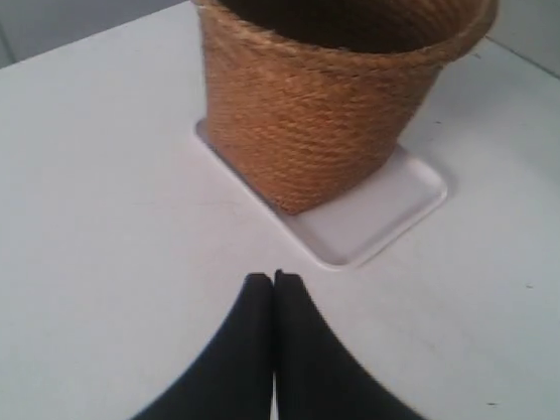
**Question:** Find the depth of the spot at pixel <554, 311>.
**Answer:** Close to 18.8in.

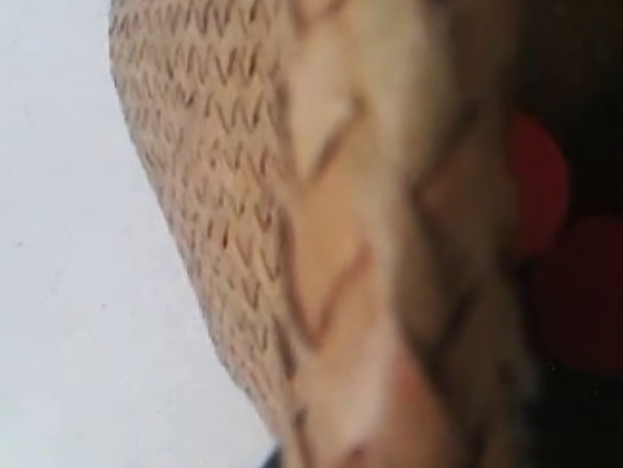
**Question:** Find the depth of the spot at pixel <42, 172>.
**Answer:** Close to 14.6in.

